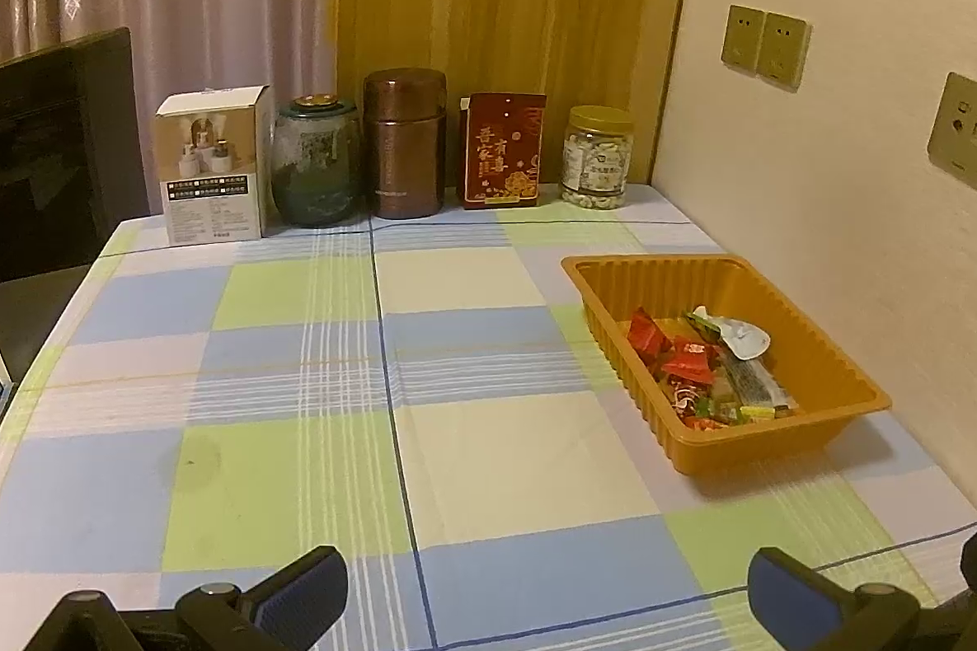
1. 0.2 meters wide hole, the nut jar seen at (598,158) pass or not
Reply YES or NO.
YES
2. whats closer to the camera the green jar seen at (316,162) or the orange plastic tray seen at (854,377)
The orange plastic tray is closer.
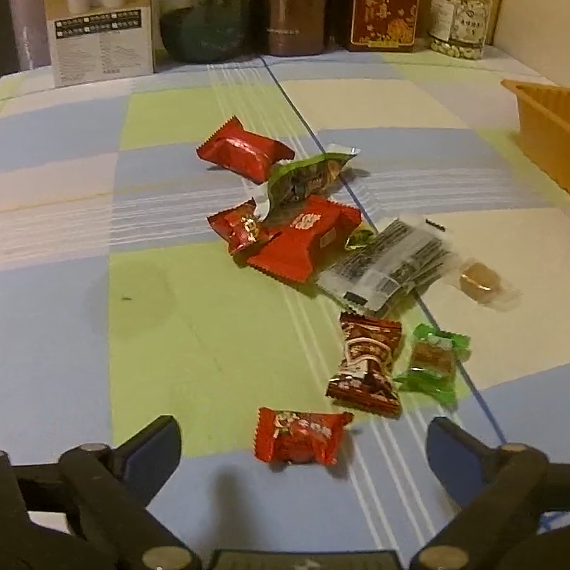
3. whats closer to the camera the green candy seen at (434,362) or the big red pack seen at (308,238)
The green candy is closer.
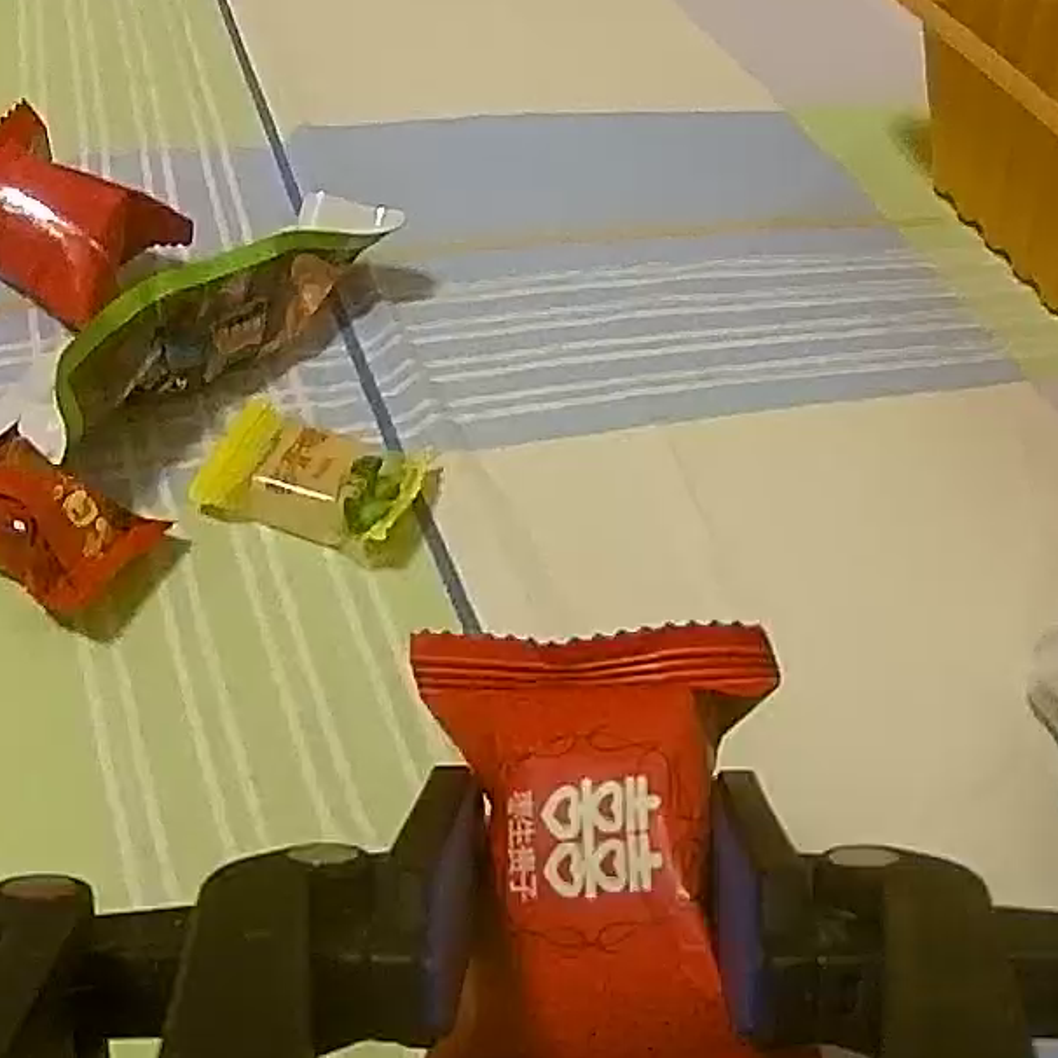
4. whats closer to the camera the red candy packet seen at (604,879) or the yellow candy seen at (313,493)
The red candy packet is closer.
